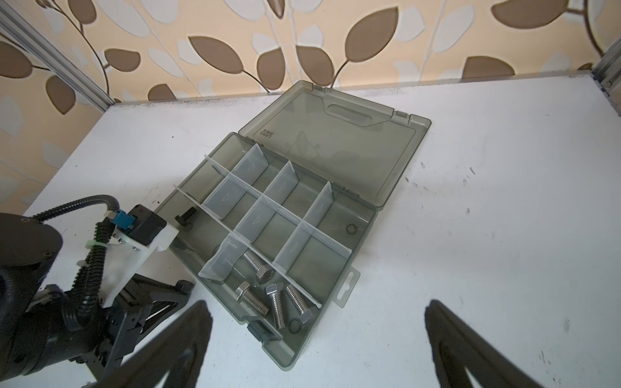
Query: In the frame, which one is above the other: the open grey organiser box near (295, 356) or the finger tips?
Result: the finger tips
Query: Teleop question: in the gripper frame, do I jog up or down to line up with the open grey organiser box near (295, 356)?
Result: down
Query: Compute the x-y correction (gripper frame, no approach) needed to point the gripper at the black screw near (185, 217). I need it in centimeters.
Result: left 22.3cm, then down 12.1cm
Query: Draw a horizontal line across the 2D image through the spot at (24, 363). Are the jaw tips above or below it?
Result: above
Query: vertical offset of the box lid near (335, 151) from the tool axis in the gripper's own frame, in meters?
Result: down 0.035m
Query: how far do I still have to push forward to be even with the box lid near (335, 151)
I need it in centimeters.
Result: roughly 31.9cm
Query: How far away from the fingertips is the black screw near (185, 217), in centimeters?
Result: roughly 35.6cm
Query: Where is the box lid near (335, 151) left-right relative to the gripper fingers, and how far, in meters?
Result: right 0.036m
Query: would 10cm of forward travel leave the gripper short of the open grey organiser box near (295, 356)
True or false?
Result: false
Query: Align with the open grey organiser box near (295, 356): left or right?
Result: left
